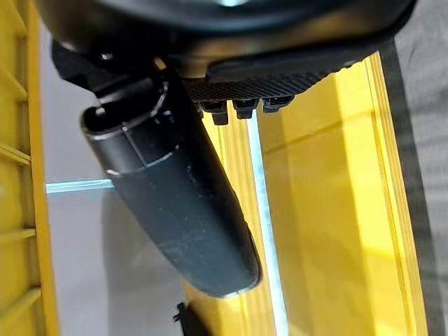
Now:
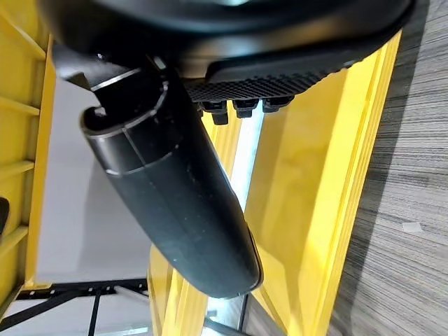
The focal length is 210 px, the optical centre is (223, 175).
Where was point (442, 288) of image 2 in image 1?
out of view
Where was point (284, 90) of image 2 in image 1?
on the gripper
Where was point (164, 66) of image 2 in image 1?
on the gripper
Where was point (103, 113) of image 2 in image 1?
on the gripper
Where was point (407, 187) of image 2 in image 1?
out of view
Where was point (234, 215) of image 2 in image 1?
on the gripper
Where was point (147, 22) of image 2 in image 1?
on the gripper
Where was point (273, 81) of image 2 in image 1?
on the gripper
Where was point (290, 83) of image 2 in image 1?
on the gripper
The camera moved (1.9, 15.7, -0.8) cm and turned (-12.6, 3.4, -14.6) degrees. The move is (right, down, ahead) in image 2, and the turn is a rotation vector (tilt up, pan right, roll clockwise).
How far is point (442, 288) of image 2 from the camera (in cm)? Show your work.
In image 1: out of view, so can't triangulate
Depth by eye: about 45.7 cm
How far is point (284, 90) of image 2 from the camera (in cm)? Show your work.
In image 1: it moves with the camera, so can't triangulate
Depth by eye: about 7.6 cm
